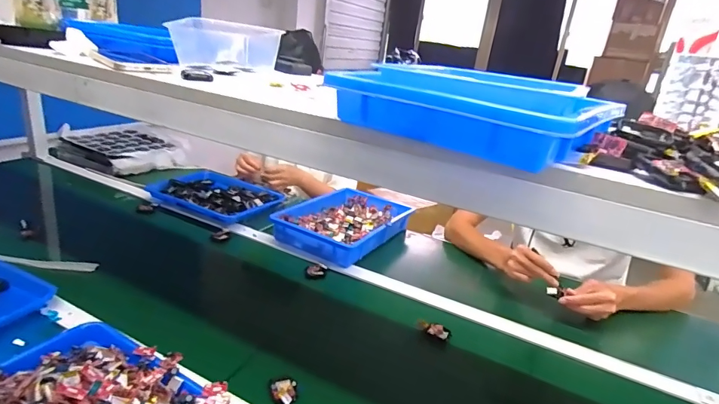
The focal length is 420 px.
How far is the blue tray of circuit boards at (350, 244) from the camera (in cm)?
117.7
